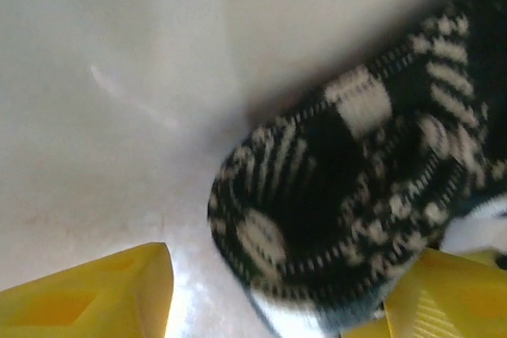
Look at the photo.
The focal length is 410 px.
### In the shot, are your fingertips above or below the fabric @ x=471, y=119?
below

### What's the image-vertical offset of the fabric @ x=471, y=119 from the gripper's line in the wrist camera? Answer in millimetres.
up 34 millimeters

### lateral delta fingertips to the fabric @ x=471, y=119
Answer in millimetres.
right 40 millimeters

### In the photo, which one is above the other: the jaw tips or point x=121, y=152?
point x=121, y=152

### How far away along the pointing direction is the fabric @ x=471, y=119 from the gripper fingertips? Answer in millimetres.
7 millimeters

